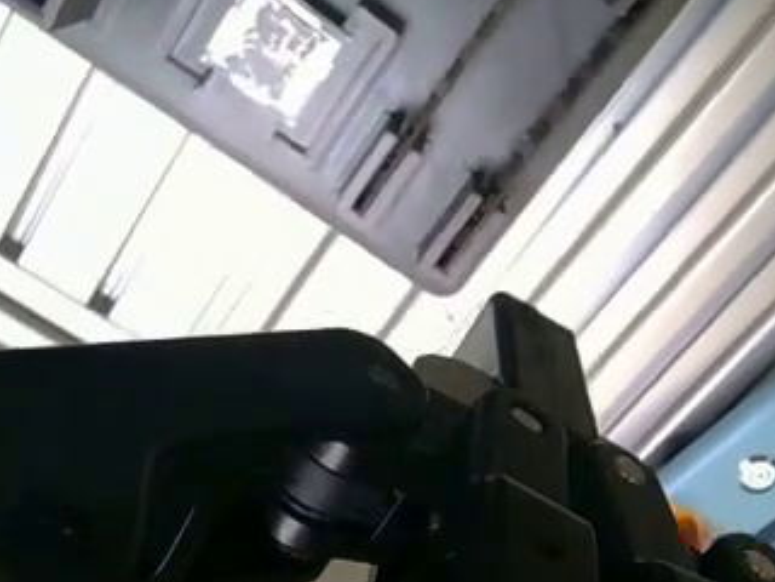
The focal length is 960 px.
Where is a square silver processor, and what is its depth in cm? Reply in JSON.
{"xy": [272, 49], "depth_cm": 32.0}
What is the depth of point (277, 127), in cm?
33.7
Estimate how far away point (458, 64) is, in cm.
33.1
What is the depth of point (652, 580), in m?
0.097
